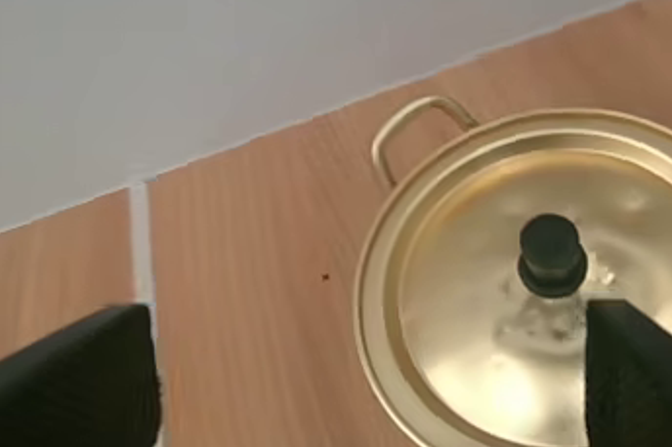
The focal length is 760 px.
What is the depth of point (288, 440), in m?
0.36
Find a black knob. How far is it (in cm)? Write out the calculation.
Location: (551, 266)
Opposite edges: (552, 213), (552, 297)
Apparent size = 297 − 213 = 84 px
Actual size ≈ 3.3 cm
Distance = focal length × actual size / apparent size = 760 × 3.3 / 84 = 29.9 cm
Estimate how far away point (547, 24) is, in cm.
48.8
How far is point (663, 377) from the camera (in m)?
0.09
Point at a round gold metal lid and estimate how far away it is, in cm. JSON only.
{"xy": [473, 360], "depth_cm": 29.4}
